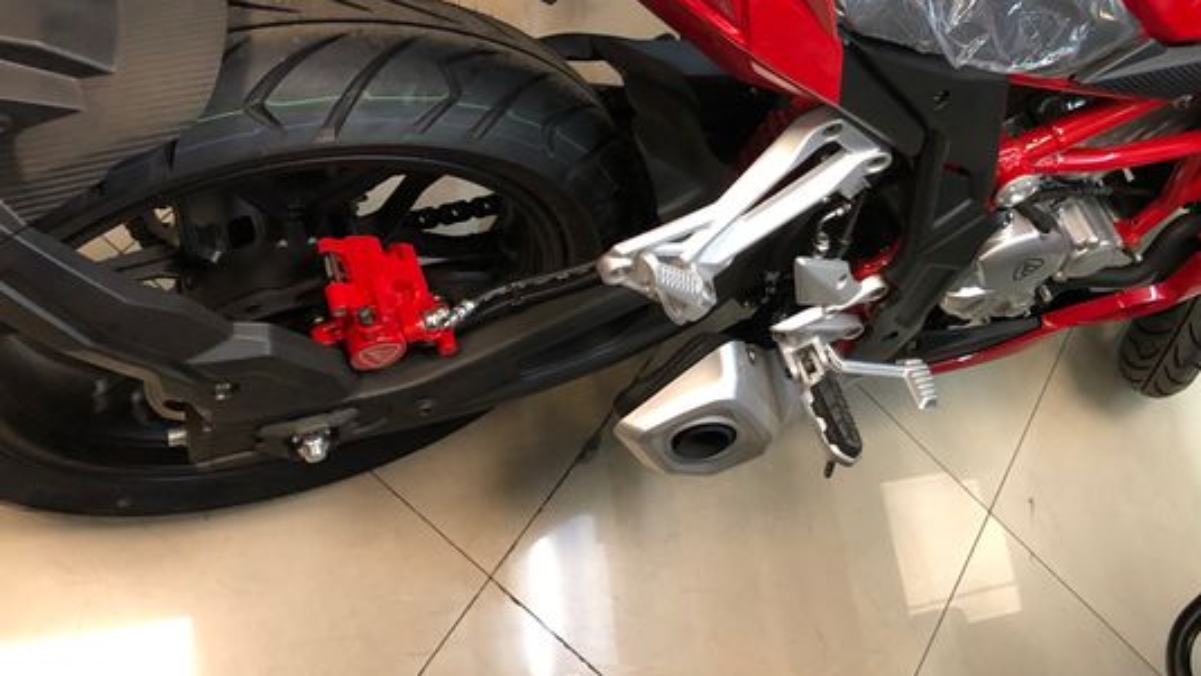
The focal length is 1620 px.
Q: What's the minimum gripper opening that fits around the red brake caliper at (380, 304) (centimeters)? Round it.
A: 9
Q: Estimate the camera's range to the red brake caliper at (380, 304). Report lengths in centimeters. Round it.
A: 111
